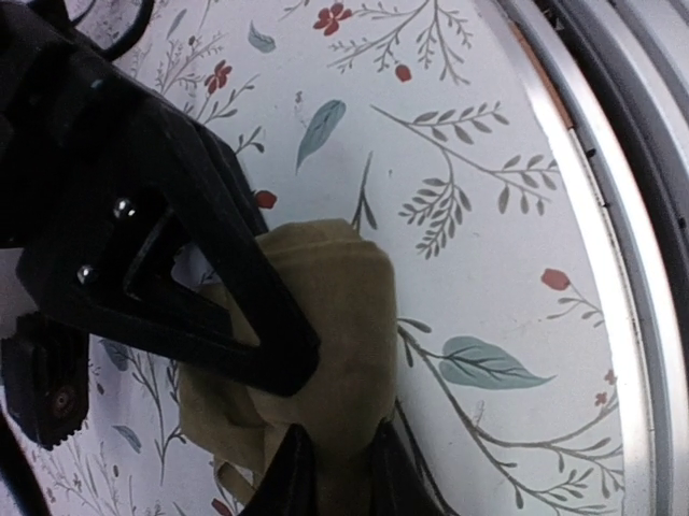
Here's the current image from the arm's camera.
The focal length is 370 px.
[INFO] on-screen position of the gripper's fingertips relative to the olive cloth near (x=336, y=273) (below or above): below
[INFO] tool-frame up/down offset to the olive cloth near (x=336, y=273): 43 millimetres up
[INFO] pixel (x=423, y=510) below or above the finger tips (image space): below
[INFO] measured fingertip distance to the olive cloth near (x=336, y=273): 47 millimetres
